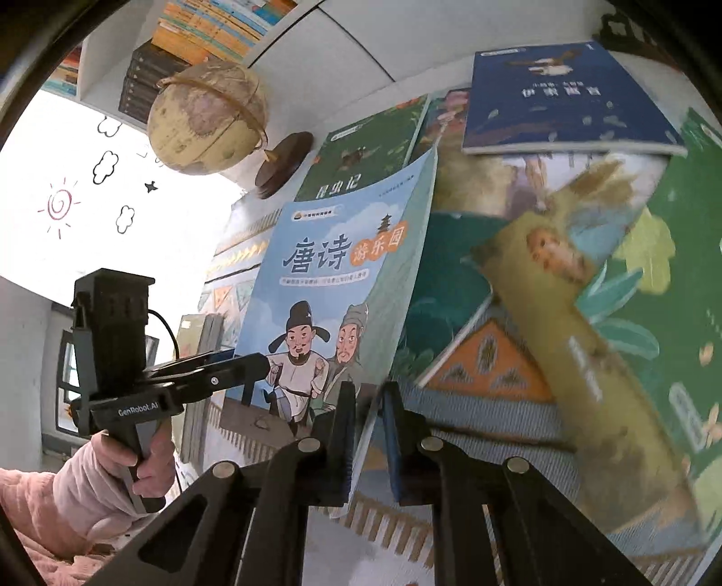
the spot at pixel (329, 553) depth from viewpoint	0.150 m
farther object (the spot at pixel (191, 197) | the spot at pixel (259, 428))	The spot at pixel (191, 197)
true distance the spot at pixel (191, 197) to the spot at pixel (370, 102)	1.630 m
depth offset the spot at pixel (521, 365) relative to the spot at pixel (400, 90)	-0.151 m
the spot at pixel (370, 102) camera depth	0.308 m
